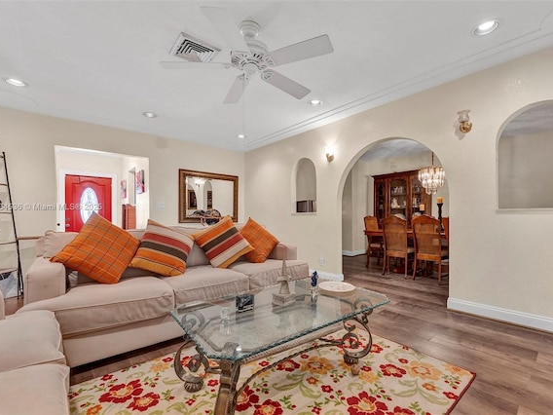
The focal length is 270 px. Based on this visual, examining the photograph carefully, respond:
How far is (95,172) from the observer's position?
6.54m

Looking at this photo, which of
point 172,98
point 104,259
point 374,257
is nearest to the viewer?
point 104,259

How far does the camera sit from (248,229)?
322cm

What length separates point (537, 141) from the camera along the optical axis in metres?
4.82

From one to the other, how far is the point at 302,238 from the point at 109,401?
353cm

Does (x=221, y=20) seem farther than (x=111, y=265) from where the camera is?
No

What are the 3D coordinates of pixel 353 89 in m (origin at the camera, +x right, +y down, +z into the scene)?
(0.93, -1.41, 3.17)

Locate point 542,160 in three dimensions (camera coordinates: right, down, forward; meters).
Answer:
(4.92, -0.87, 4.74)

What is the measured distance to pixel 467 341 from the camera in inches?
82.8

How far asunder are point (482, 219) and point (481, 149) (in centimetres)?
70

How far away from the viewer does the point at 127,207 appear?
257 inches

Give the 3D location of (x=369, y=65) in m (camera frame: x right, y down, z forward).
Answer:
(0.94, -1.43, 2.67)

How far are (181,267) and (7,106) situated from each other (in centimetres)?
353

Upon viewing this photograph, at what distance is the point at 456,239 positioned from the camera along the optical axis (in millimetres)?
2811

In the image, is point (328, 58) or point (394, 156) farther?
point (394, 156)

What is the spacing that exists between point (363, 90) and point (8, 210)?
484cm

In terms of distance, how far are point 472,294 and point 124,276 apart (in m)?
3.37

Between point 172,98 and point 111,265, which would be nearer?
point 111,265

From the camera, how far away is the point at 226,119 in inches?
167

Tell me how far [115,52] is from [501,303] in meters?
4.32

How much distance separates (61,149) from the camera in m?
4.30

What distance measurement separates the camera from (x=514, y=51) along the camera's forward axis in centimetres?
234

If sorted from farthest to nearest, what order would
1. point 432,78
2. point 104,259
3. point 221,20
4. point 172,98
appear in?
point 172,98 → point 432,78 → point 104,259 → point 221,20
